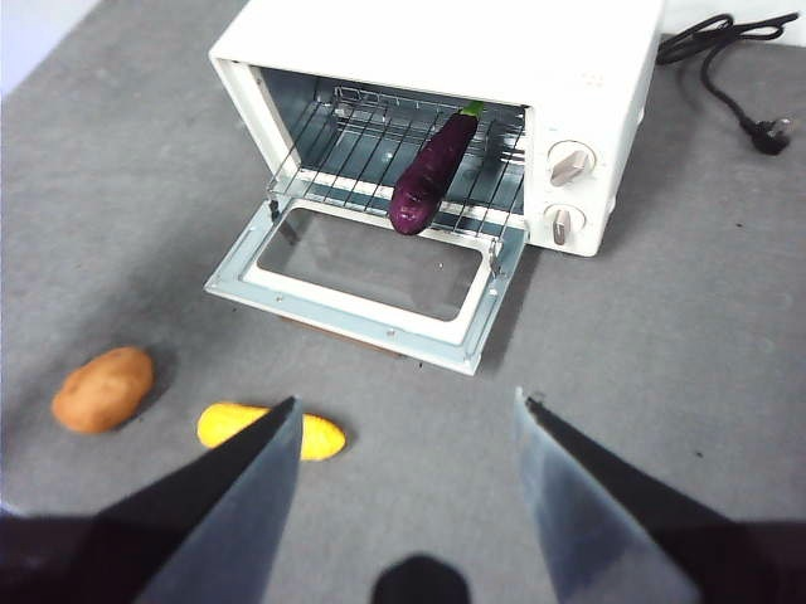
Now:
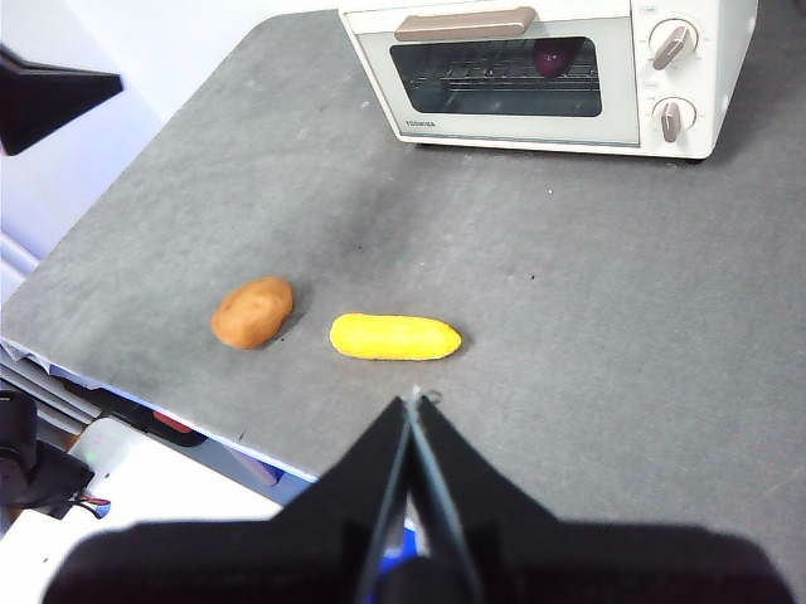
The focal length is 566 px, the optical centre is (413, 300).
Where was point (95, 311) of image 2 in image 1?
out of view
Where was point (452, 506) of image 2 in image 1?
on the gripper
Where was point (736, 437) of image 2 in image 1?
hidden
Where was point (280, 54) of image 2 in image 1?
[139, 39]
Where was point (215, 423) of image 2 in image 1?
hidden
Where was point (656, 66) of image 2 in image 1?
[554, 181]
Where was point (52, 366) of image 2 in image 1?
out of view
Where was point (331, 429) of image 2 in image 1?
hidden
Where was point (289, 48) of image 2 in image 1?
[150, 33]
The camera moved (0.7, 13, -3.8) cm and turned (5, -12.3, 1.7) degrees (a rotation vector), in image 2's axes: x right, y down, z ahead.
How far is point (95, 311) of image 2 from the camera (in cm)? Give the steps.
Match in image 1: out of view, so can't triangulate
Estimated depth ≈ 76.9 cm
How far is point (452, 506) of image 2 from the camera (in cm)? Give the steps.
Match in image 1: it moves with the camera, so can't triangulate
Estimated depth ≈ 8.2 cm
